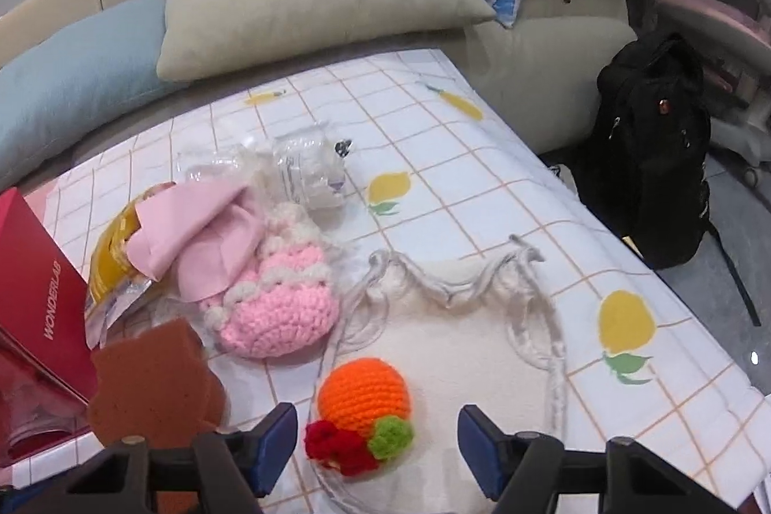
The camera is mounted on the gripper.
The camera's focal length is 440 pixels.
The pink crochet pouch or the orange crochet fruit, which one's closer?
Answer: orange crochet fruit
Width across the orange crochet fruit, please. Give it in cm. Digits only.
Answer: 4.0
I want to know how far the cream fringed cloth is from the camera. Give it in cm. Digits only.
Answer: 23.3
